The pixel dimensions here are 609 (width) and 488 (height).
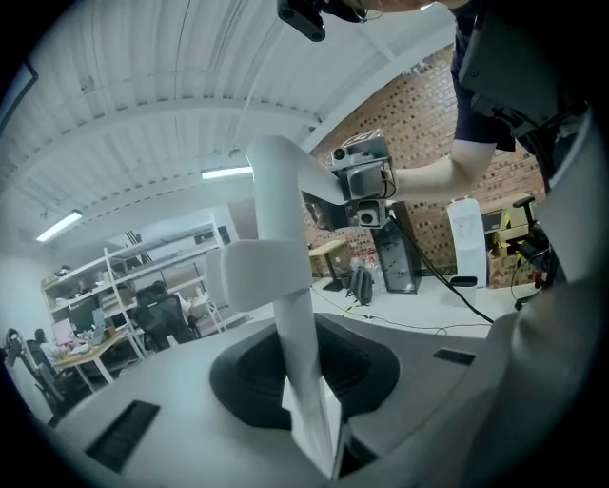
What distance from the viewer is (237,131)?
5.391ft

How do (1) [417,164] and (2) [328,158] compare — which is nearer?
(1) [417,164]

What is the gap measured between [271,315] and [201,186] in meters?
3.020

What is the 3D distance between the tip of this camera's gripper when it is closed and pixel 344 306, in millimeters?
1971

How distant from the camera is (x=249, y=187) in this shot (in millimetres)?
3393

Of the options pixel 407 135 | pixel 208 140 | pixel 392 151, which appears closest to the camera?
pixel 407 135

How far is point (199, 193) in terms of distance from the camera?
267.9cm

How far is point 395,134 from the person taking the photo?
133.2 cm

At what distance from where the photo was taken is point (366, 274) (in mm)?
1654

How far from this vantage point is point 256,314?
8.156 ft

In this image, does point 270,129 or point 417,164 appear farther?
point 270,129

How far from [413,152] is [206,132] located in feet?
8.930

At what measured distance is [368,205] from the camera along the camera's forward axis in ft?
0.650

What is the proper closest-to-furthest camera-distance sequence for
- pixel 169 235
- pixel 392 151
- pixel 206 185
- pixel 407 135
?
pixel 407 135 → pixel 392 151 → pixel 169 235 → pixel 206 185

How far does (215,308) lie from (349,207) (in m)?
2.503

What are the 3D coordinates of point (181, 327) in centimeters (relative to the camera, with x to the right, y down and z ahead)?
(-121.5, 91.0, 108.0)

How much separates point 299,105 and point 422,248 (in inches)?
106.53

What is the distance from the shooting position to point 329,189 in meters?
0.132

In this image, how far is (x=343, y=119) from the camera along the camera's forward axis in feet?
5.725

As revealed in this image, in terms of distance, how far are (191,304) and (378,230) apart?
238.4 cm

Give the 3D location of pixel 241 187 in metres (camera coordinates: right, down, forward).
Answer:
(-1.430, -1.261, 3.259)

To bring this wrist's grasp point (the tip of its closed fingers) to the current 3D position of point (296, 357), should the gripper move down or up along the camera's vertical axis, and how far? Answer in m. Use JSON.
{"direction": "down", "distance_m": 0.020}

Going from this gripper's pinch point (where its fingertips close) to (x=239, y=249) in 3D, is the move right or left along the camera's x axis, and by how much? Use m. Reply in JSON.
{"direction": "left", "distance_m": 0.037}

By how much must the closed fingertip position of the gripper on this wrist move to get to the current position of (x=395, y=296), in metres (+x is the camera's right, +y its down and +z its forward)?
(1.164, 0.659, 1.390)

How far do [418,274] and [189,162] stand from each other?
12.656 ft

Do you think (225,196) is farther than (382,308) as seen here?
Yes

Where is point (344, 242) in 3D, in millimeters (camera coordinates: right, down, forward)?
(772, 63, 2388)
